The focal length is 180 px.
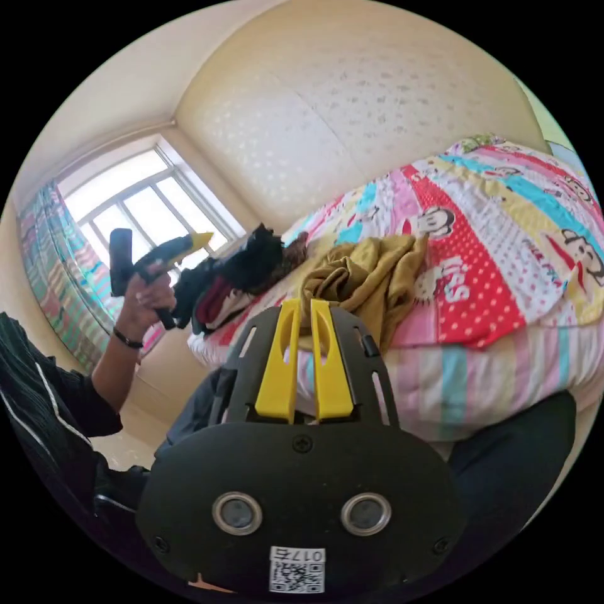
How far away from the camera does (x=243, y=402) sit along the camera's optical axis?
6.1cm

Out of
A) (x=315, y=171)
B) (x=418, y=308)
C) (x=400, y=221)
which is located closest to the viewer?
(x=418, y=308)

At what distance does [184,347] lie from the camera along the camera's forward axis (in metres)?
1.367

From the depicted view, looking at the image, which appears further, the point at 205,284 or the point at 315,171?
the point at 315,171

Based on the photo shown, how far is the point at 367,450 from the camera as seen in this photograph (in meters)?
0.042

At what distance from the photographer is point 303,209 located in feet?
6.312

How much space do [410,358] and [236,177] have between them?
2.608m

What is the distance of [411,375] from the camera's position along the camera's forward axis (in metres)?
0.198

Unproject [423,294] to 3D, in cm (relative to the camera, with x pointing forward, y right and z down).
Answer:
(25.2, 20.1, -2.2)

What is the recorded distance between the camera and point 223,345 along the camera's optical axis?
613mm

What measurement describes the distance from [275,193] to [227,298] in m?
1.736

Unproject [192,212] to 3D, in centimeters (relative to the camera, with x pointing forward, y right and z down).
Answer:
(181.5, -142.1, -123.3)

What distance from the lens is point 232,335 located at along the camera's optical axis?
622 mm

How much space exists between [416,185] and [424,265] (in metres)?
0.802

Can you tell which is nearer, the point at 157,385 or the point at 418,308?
the point at 418,308

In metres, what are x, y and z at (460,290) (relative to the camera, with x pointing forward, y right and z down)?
(0.200, 0.236, -0.027)

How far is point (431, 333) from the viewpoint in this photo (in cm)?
19.5

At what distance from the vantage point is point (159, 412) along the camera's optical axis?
110.2 centimetres

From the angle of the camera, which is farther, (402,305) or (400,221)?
(400,221)

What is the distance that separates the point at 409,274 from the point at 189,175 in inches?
108.28

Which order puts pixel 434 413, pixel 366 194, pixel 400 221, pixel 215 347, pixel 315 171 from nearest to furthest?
pixel 434 413, pixel 400 221, pixel 215 347, pixel 366 194, pixel 315 171

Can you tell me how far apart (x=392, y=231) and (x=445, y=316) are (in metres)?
0.429

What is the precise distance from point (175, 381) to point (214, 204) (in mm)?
2106
